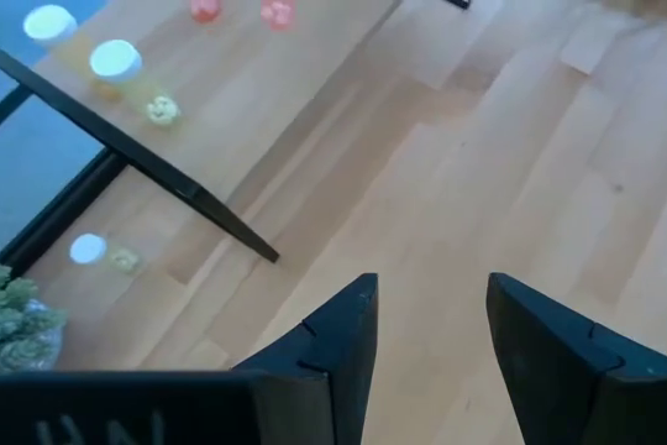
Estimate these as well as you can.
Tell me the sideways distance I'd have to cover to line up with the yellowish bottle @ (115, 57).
left by 177 millimetres

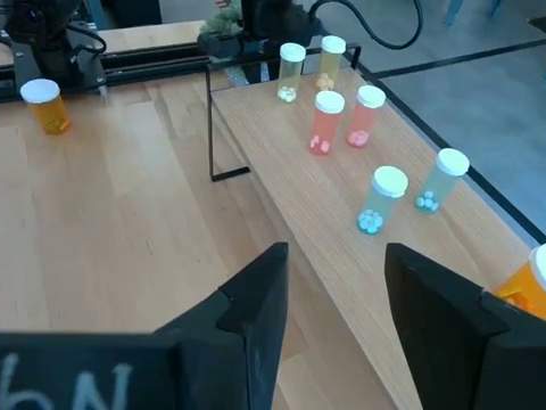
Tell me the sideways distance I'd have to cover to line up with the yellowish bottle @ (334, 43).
right by 32 millimetres

